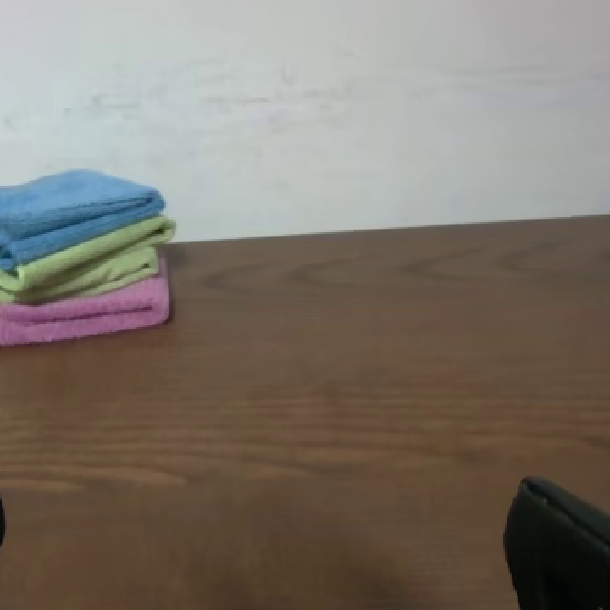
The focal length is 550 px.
Q: Left or right: which way must the jaws travel to line up with the green cloth at (112, 261)?
A: left
Q: How far must I push the gripper forward so the fingertips line up with the green cloth at (112, 261) in centimeters? Digits only.
A: 38
